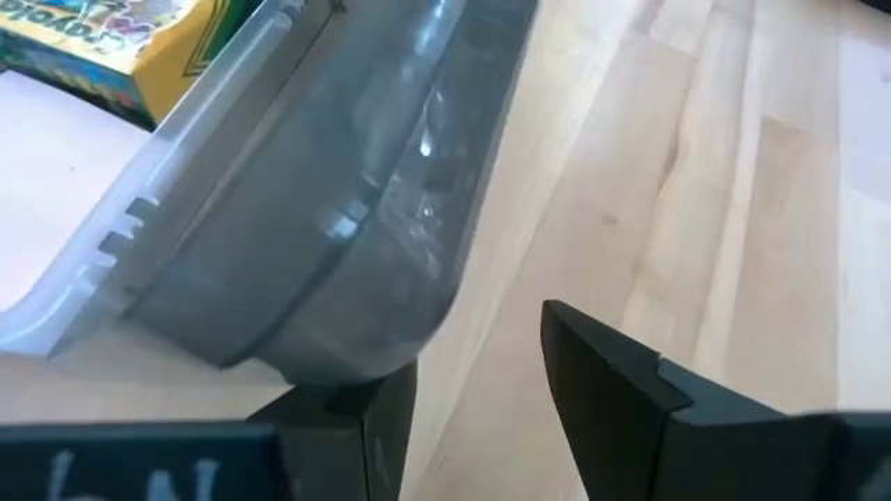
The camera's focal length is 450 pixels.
How far are the gripper fingertips from the pink notepad at (70, 145) in cm? Return JSON.
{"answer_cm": 19.3}
